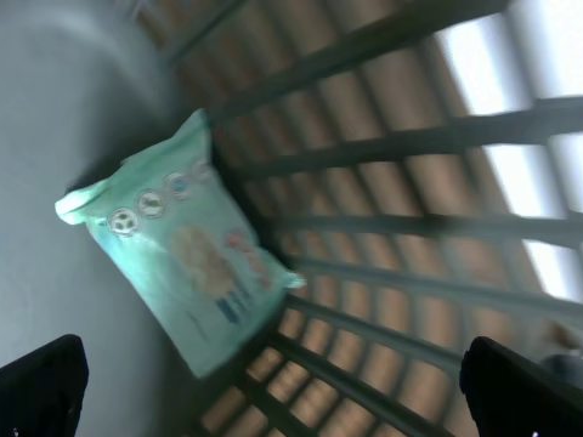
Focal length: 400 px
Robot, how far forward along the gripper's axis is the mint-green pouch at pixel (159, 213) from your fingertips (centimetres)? 10.4
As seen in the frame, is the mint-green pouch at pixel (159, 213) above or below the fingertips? above
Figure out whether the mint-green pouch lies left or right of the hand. left
